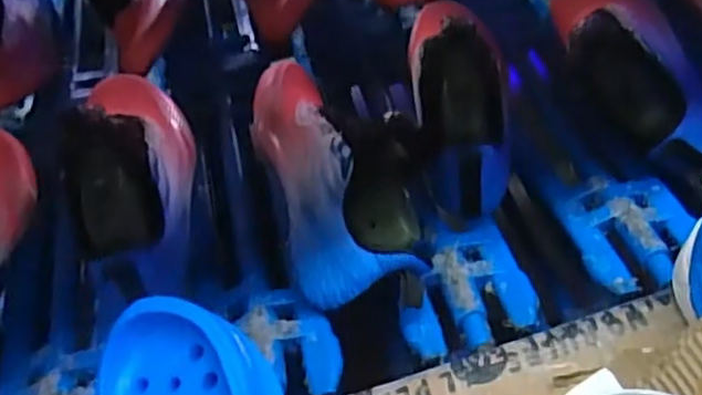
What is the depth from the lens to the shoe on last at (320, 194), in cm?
55.8
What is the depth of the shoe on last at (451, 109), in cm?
54.1
